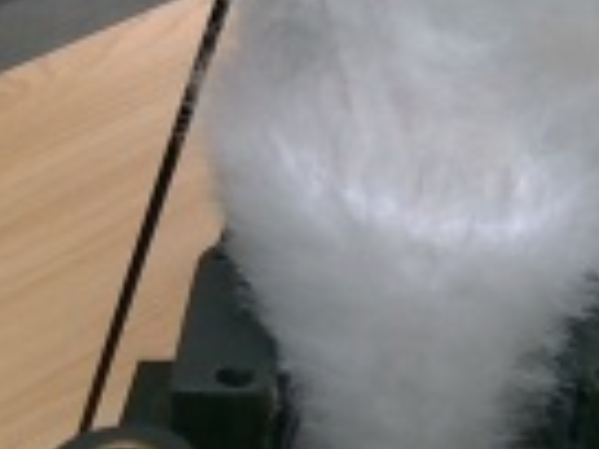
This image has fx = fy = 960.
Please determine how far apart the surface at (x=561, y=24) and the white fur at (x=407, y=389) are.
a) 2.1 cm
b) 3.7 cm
b)
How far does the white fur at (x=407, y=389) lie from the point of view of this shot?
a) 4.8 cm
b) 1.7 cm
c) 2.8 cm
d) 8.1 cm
d)
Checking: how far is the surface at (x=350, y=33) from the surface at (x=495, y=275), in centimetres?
2.4 cm.
